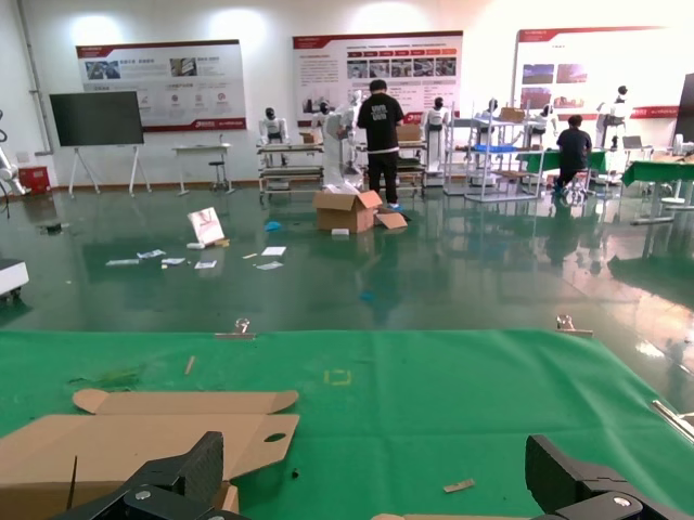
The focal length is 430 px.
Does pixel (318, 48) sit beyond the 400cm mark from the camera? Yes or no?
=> yes
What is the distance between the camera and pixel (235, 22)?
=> 675cm
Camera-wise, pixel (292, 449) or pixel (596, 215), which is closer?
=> pixel (292, 449)
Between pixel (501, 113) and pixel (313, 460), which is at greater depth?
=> pixel (501, 113)
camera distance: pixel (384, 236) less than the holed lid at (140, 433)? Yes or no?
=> no
